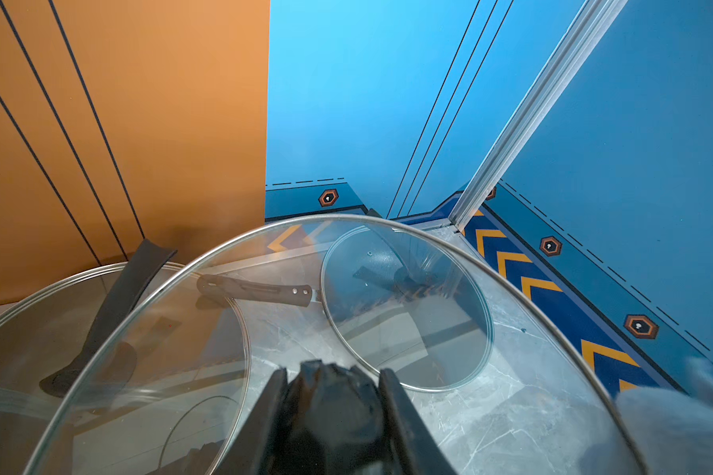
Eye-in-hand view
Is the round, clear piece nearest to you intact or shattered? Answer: Intact
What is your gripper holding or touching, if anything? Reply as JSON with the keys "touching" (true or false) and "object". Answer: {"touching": true, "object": "dark part at the middle of a large clear glass lid"}
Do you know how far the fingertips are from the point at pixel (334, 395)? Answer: 20 mm
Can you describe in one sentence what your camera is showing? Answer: Large, clear round pieces with metal rims, which look like glass lids, and some dark handles are seen over a grey marble-patterned surface, with orange and blue walls behind and yellow chevrons along the edge.
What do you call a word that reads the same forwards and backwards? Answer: A palindrome
